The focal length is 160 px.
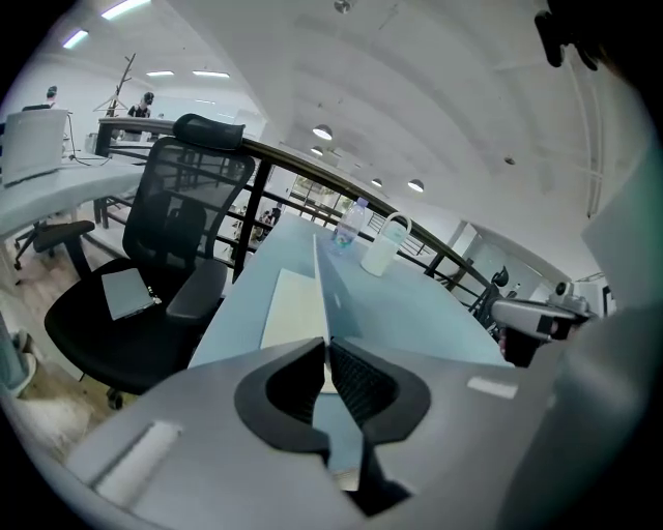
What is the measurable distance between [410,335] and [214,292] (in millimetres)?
434

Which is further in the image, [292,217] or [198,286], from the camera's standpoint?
[292,217]

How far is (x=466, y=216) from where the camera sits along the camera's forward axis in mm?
3519

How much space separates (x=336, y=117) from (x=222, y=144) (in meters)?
5.383

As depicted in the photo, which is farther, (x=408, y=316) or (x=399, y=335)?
(x=408, y=316)

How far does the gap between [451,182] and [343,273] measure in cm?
599.2

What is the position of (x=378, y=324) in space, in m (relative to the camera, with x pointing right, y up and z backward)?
(0.101, -0.126, -0.287)

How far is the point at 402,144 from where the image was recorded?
3.924m

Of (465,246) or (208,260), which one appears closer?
(208,260)

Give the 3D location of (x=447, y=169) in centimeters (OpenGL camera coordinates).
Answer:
(383.9, 296.2, -385.2)

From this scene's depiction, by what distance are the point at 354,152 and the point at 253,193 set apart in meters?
6.228

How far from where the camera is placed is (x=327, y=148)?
5309mm

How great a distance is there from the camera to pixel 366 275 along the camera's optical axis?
481mm

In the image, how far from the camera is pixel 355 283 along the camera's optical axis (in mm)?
406

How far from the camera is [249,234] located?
34.31 inches

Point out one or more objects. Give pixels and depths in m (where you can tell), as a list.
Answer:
- cover [323, 294]
- white page [294, 305]: 0.225 m

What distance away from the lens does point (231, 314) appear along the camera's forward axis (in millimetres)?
168

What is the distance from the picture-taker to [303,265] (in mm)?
354
